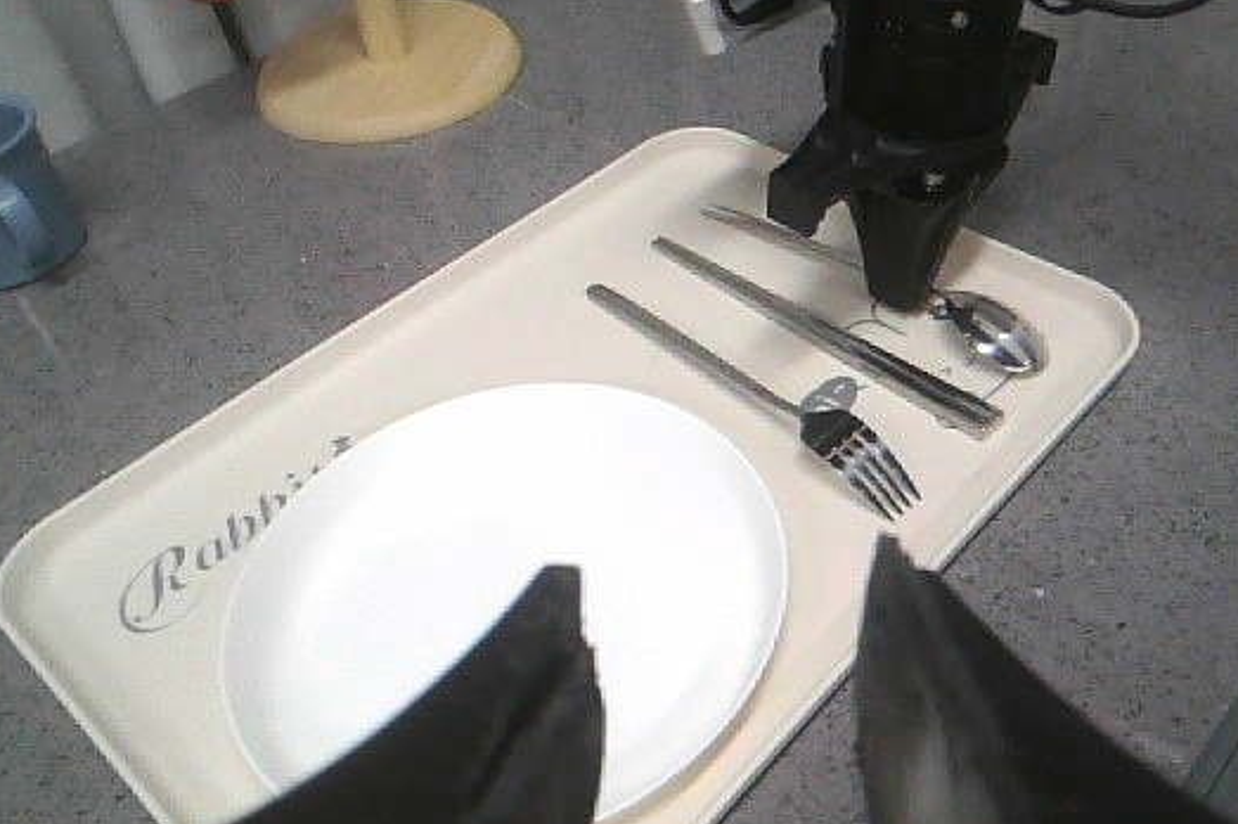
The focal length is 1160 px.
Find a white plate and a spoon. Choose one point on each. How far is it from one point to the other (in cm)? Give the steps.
White plate: pixel (396, 557), depth: about 41.1 cm
Spoon: pixel (997, 337), depth: about 47.1 cm
Offset across the image: about 23.9 cm
Depth offset = 47.1 - 41.1 = 6.0 cm
Straight-line distance = sqrt(offset across the image^2 + depth offset^2) = sqrt(23.9^2 + 6.0^2) = 24.6 cm
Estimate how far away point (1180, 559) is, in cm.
39.6
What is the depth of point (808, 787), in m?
0.345
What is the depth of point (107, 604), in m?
0.409
